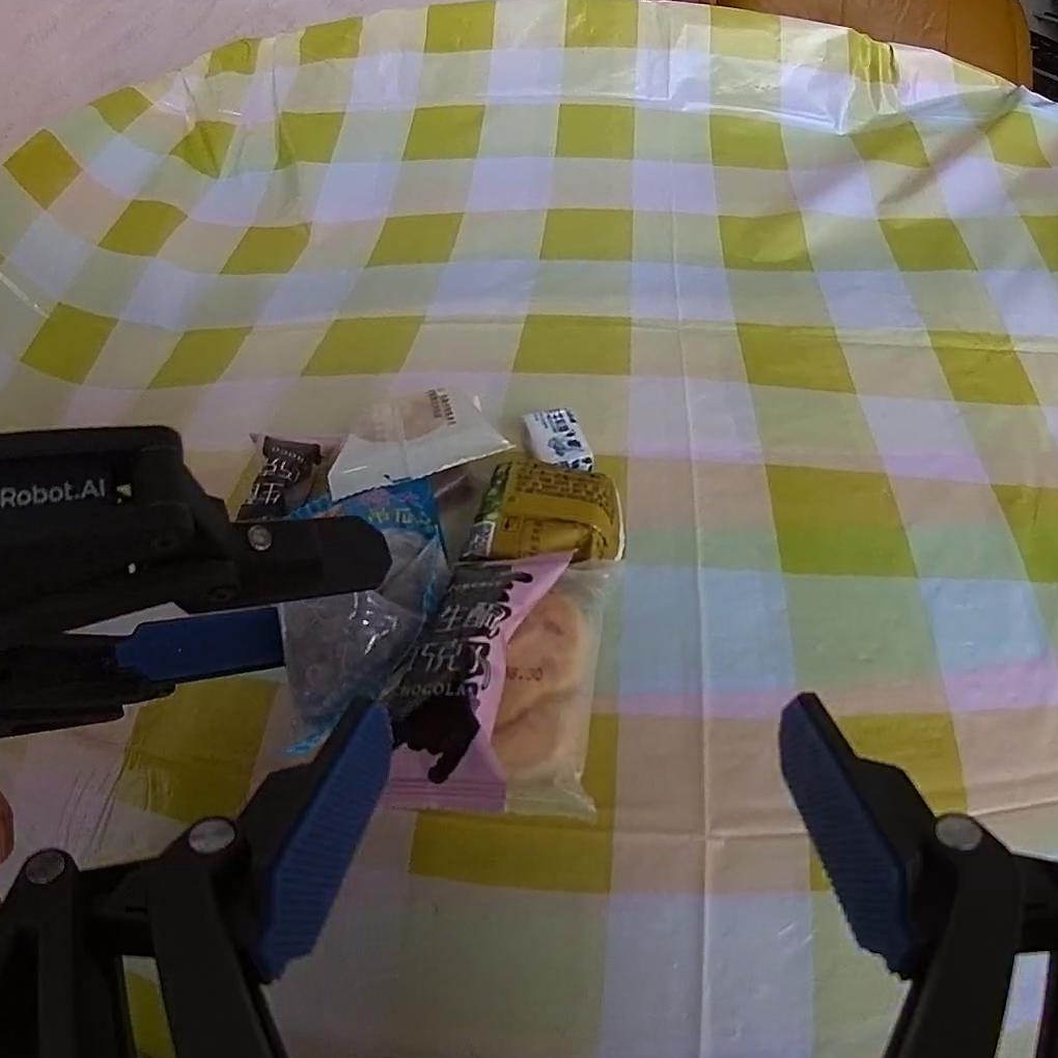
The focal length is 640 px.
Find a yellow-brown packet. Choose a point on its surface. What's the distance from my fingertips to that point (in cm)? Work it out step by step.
Where the fingertips would meet: pixel (592, 719), depth ≈ 12.9 cm
Yellow-brown packet: pixel (539, 508), depth ≈ 21.1 cm
Ahead = object depth - fingertip depth = 21.1 - 12.9 = 8.2 cm
Right of the fingertips ≈ -1.7 cm
Down from the fingertips ≈ -4.8 cm
Straight-line distance = √(ahead² + right² + down²) = √(8.2² + (-1.7)² + (-4.8)²) = 9.7 cm
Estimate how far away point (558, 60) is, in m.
0.389
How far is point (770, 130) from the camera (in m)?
0.399
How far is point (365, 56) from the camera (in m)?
0.382
